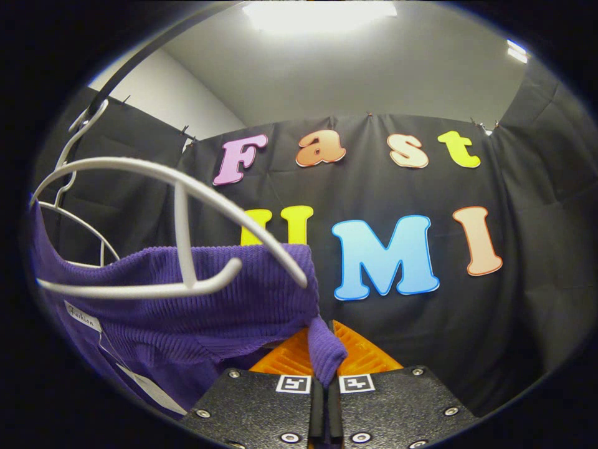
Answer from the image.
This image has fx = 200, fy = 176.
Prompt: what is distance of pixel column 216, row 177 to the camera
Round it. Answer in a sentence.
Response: The camera sees pixel column 216, row 177 at a depth of 95 cm.

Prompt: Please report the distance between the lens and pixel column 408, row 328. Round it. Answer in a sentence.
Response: From the lens, pixel column 408, row 328 is about 48 cm away.

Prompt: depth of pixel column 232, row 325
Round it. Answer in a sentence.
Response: The photo places pixel column 232, row 325 at a depth of 12 cm.

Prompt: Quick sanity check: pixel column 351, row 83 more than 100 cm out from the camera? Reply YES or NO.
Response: YES

